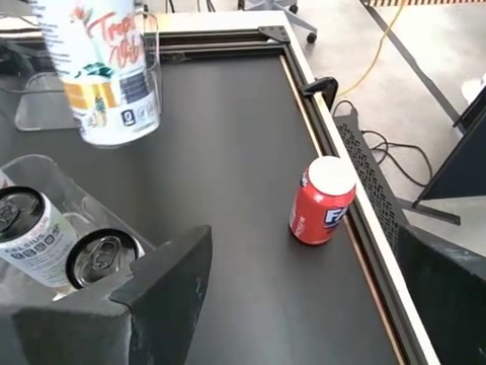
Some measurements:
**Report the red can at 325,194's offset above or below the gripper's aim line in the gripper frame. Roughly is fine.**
Move the gripper 8 cm down.

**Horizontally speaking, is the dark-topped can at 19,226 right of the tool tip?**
no

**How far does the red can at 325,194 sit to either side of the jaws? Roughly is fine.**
It comes to 5 cm to the right.

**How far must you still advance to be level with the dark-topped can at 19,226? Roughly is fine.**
Approximately 14 cm.

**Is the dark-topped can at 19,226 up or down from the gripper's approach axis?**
Move the gripper down.

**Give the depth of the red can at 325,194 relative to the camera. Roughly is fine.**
About 36 cm.

